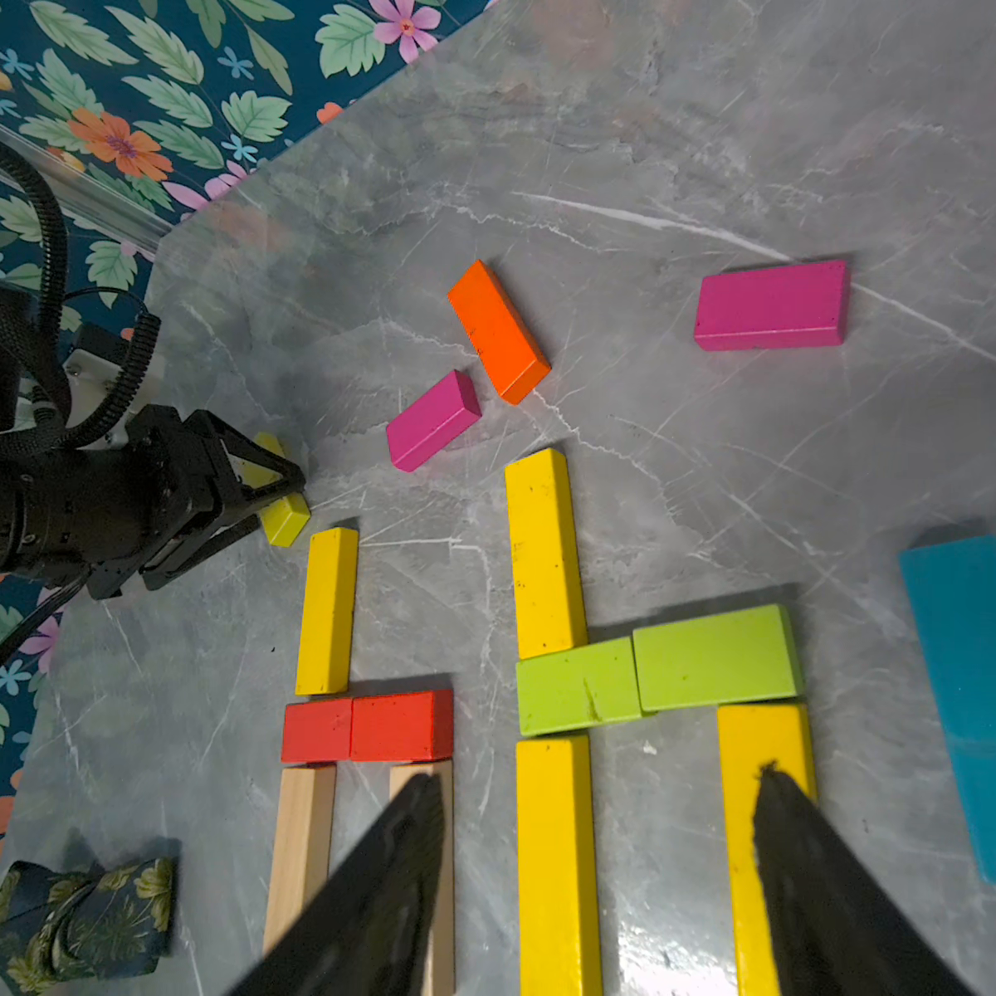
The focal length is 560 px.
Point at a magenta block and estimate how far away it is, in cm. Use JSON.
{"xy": [764, 309], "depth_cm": 23.2}
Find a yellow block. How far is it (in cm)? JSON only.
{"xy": [559, 915], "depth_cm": 22.0}
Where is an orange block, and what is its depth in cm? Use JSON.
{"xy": [509, 350], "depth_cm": 30.6}
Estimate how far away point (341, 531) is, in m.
0.347
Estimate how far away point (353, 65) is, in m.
0.484
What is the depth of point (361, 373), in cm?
39.8
